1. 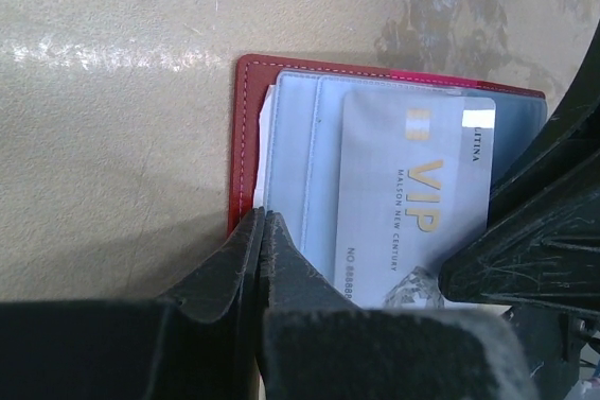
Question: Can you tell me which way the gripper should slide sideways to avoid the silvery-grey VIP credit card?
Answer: left

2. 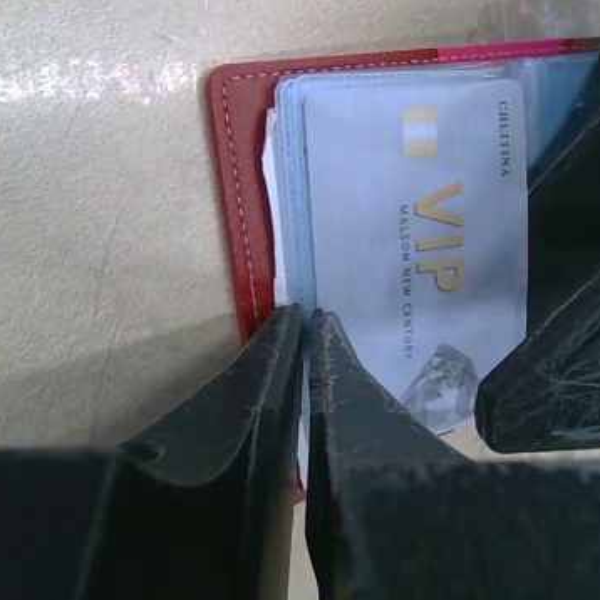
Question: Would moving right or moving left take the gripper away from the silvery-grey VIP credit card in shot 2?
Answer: left

